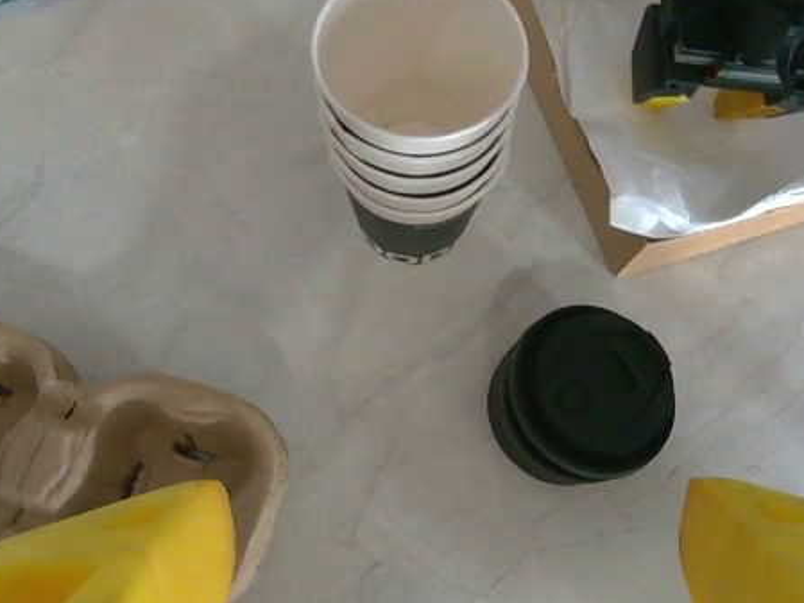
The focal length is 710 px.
How wide does the takeout coffee measure?
(A) 3.9 in (B) 7.3 in

(A)

Which has the larger distance to the camera, the cardboard tray or the takeout coffee?
(A) the cardboard tray (B) the takeout coffee

(A)

Q: distance between the cardboard tray at (x=561, y=113) and the takeout coffee at (x=584, y=394)?
(A) 7.5 in (B) 3.6 in

(A)

